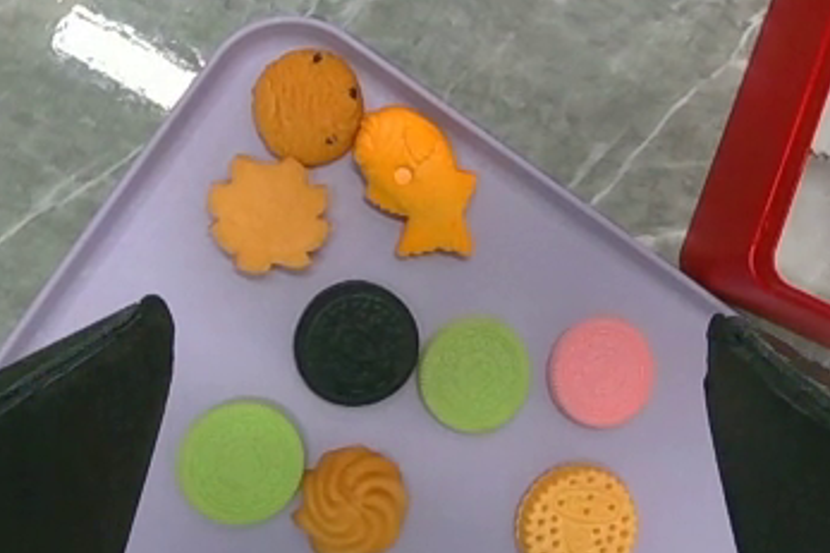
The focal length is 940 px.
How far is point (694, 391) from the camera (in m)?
0.391
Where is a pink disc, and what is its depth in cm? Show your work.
Position in the image: (601, 369)
Edges: (601, 317), (601, 427)
Apparent size = 427 - 317 = 110 px
True size ≈ 4.4 cm
Distance from the camera = focal length * true size / apparent size = 940 * 4.4 / 110 = 37.6 cm
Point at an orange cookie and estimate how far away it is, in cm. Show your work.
Position in the image: (309, 106)
Edges: (308, 49), (308, 166)
Apparent size = 166 - 49 = 117 px
True size ≈ 4.4 cm
Distance from the camera = focal length * true size / apparent size = 940 * 4.4 / 117 = 35.4 cm
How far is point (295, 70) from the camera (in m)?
0.347
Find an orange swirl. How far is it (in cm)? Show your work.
Position in the image: (350, 513)
Edges: (303, 490), (402, 518)
Apparent size = sqrt((402 - 303)^2 + (518 - 490)^2) = 103 px
True size ≈ 3.8 cm
Distance from the camera = focal length * true size / apparent size = 940 * 3.8 / 103 = 34.7 cm
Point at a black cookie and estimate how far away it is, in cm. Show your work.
Position in the image: (357, 333)
Edges: (356, 281), (356, 405)
Apparent size = 405 - 281 = 124 px
True size ≈ 4.5 cm
Distance from the camera = focal length * true size / apparent size = 940 * 4.5 / 124 = 34.1 cm
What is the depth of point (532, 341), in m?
0.373
